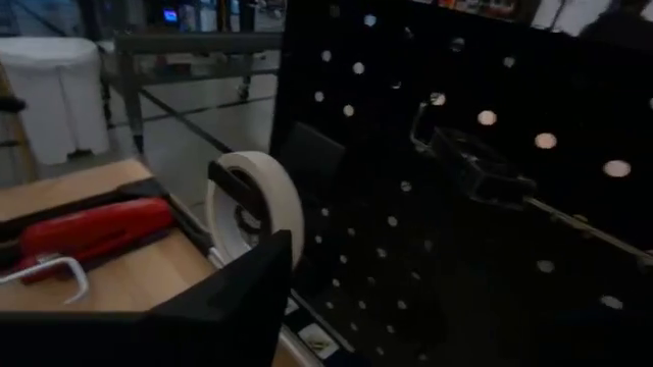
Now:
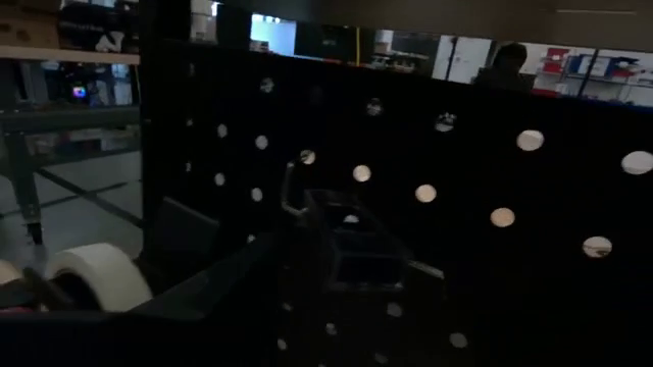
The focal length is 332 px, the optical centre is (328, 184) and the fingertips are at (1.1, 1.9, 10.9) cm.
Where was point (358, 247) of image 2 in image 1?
[494, 171]
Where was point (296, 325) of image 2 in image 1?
[398, 238]
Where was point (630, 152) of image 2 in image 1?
out of view
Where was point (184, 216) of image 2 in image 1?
[311, 139]
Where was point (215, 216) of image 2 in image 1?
[342, 142]
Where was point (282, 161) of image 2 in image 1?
[410, 100]
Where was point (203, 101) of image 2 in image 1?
[342, 40]
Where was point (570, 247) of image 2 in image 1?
out of view
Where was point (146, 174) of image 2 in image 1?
[279, 101]
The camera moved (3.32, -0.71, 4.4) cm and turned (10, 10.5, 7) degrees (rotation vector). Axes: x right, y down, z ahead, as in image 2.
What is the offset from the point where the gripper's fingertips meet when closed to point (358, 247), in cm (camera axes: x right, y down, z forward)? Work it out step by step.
Match in image 1: (494, 171)
Lens distortion: small
Without the rotation = (494, 171) rotated by (-10, -10.5, -7) degrees = (425, 213)
Shift in x = 425 - 358 = 67 px
Pixels from centre = 425 - 328 = 97 px
Depth = (focal length × move right - pixels from centre × move ahead) / shift = (332 × 3.32 - 97 × 4.4) / 67 = (1102.24 - 426.8) / 67 = 675.44 / 67 = 10.1 cm
Right of the camera = (x - centre x) × depth / focal length = (358 - 328) × 10.1 / 332 = 0.9 cm
Down from the camera = (y - centre y) × depth / focal length = (247 - 184) × 10.1 / 332 = 1.9 cm
Offset = (right, down, depth) - fingertips = (0.9, 1.9, 10.1) - (1.1, 1.9, 10.9) = (-0.2, 0.0, -0.8) cm
Between the fingers? yes
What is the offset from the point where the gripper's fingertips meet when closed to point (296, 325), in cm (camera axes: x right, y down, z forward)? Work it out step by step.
Match in image 1: (398, 238)
Lens distortion: small
Without the rotation = (398, 238) rotated by (-10, -10.5, -7) degrees = (347, 292)
Shift in x = 347 - 296 = 51 px
Pixels from centre = 347 - 328 = 19 px
Depth = (focal length × move right - pixels from centre × move ahead) / shift = (332 × 3.32 - 19 × 4.4) / 51 = (1102.24 - 83.6) / 51 = 1018.64 / 51 = 20.0 cm
Right of the camera = (x - centre x) × depth / focal length = (296 - 328) × 20.0 / 332 = -1.9 cm
Down from the camera = (y - centre y) × depth / focal length = (325 - 184) × 20.0 / 332 = 8.5 cm
Offset = (right, down, depth) - fingertips = (-1.9, 8.5, 20.0) - (1.1, 1.9, 10.9) = (-3.0, 6.6, 9.1) cm
Between the fingers? no
